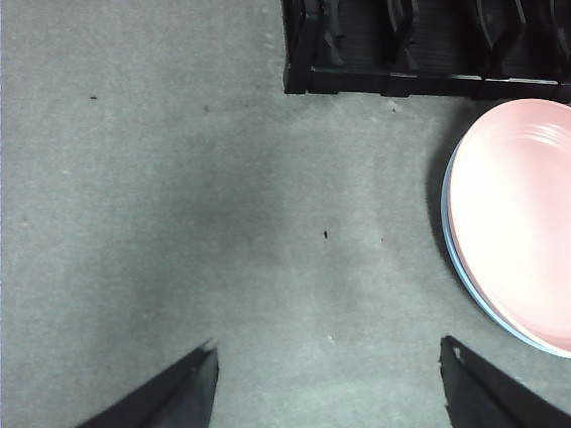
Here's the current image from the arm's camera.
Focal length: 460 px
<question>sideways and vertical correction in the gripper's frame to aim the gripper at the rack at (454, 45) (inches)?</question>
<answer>4.1 inches to the right, 3.6 inches up</answer>
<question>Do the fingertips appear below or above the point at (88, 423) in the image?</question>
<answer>above</answer>
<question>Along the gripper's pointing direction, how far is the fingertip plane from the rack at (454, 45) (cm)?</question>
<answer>31.8 centimetres</answer>
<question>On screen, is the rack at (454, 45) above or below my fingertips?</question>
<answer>above</answer>
